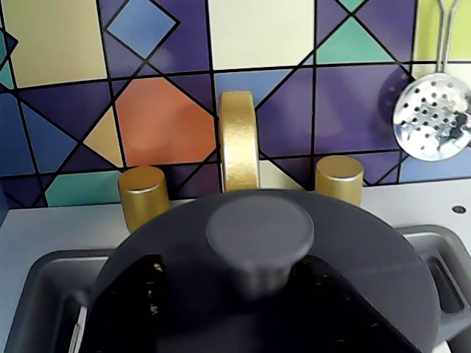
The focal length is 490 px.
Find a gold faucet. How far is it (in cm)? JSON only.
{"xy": [238, 139], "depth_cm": 21.2}
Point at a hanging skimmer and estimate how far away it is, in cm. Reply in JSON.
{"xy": [432, 117], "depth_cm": 27.3}
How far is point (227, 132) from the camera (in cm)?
21.1
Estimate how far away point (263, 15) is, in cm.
25.2
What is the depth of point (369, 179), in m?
0.314
